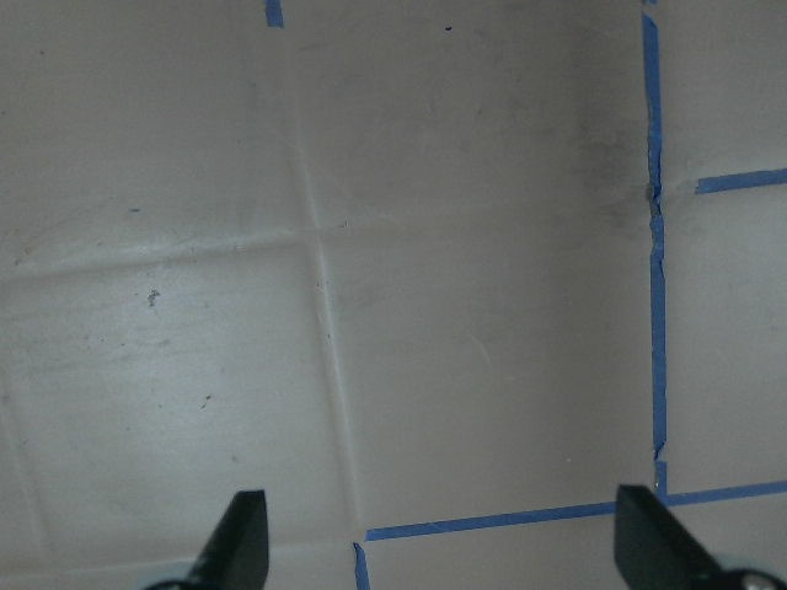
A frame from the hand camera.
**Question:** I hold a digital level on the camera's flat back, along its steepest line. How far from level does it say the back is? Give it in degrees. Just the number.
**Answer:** 13

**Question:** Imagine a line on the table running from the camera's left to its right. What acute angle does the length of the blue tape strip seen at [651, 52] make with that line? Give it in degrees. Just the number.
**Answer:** 83

